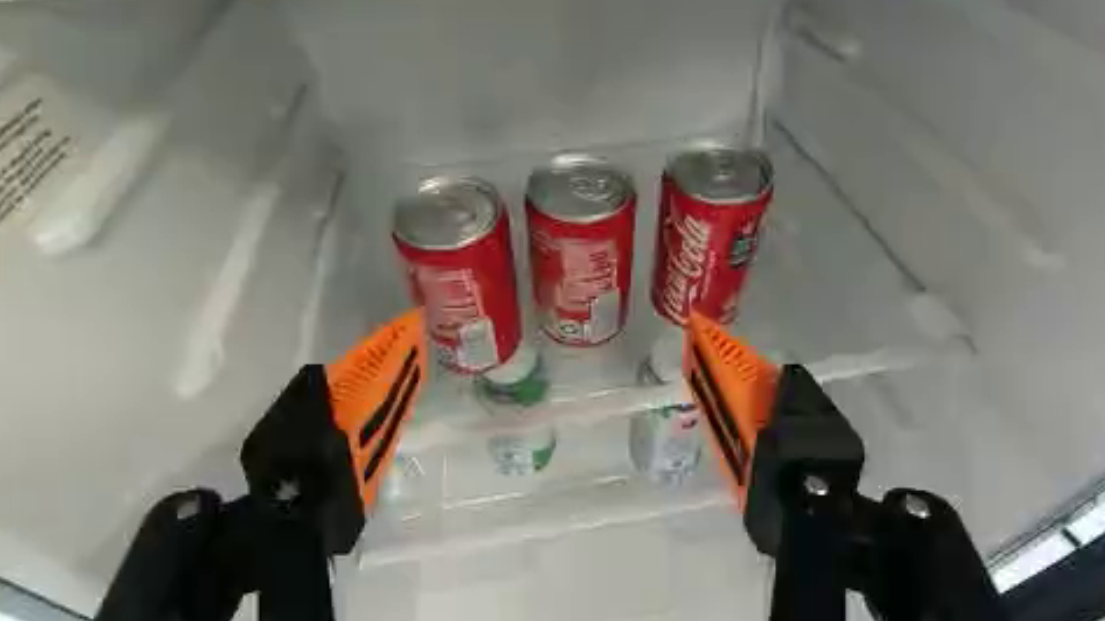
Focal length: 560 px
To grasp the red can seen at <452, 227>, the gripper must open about five centimetres.
